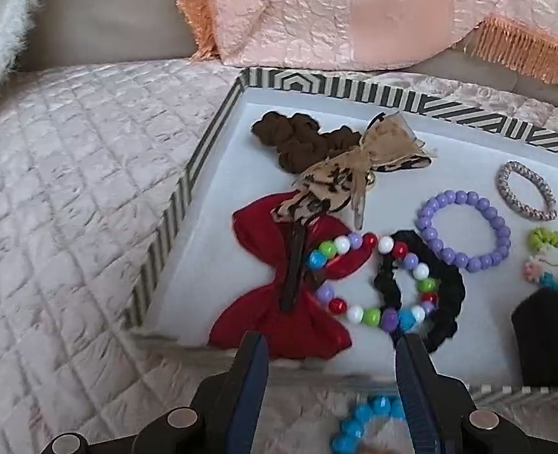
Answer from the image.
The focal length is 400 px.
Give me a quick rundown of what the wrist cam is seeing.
A white tray with a striped rim sits on a pale quilted cover, holding hair bows, scrunchie-like items and beaded bracelets. A blue beaded item lies outside the tray near the bottom edge, and dark gripper fingers show in the lower part of the view. There's peach fabric with fringe at the back.

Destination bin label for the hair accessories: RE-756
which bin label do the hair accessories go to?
Bin RE-756

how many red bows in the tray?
There is one red bow.

Report the depth value at the spot at pixel (460, 344). I need it in centimeters. Format: JSON
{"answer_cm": 19.6}

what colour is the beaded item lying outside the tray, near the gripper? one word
Blue

